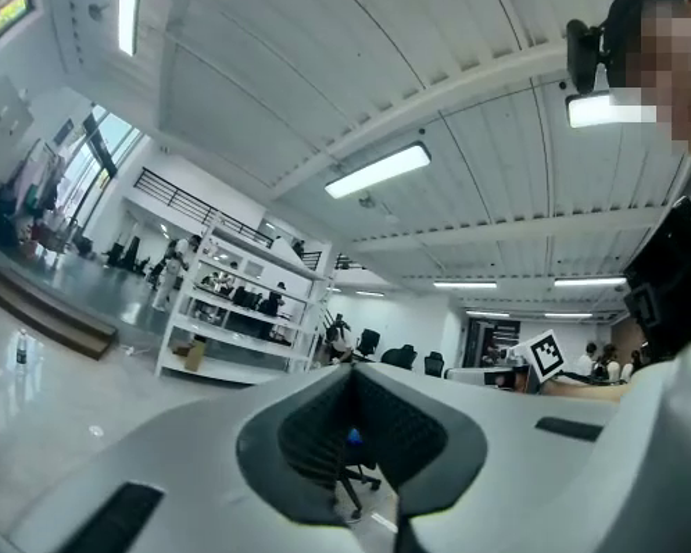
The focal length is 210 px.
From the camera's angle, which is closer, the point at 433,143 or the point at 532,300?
the point at 433,143

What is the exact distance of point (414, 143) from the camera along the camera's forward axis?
4.317 feet

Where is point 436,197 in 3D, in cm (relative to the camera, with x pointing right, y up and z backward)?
(110.4, 93.7, -229.7)

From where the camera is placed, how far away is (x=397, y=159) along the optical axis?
57.76 inches

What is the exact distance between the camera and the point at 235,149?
229.2 cm

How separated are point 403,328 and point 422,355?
2.843 ft

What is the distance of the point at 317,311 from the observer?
3628mm

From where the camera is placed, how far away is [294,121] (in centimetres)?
171.7

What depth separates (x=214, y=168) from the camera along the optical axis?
8.183ft

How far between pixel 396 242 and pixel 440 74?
266.8cm

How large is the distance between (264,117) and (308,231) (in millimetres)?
2140

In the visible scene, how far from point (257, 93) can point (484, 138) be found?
208.9 centimetres

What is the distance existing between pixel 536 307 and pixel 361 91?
5.727 metres

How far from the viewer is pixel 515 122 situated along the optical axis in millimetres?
1091

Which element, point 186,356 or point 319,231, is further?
point 319,231

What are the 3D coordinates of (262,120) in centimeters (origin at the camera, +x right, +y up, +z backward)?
(-87.4, 162.1, -175.8)

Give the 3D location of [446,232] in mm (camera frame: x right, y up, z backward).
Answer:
(1488, 630, -2862)

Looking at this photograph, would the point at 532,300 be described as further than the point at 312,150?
Yes

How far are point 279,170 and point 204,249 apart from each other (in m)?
1.424

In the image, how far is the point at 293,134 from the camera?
1.883 metres

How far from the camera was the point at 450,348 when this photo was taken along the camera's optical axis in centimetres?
484.9

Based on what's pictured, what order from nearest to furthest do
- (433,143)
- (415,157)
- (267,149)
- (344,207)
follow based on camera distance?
1. (415,157)
2. (433,143)
3. (267,149)
4. (344,207)

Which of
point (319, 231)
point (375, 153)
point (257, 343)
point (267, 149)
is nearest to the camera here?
point (375, 153)
